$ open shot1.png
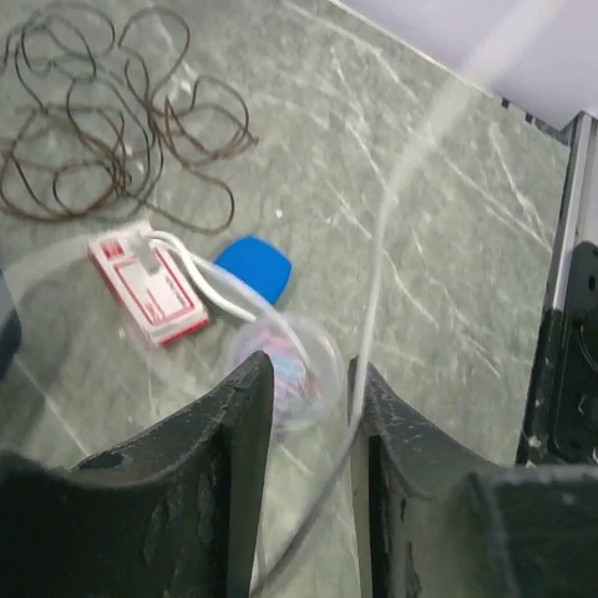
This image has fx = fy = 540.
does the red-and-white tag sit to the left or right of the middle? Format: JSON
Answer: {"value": "left"}
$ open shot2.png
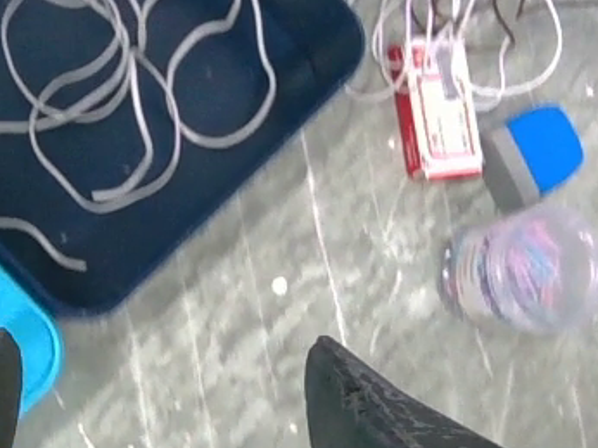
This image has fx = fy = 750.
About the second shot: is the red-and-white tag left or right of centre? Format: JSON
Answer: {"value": "right"}
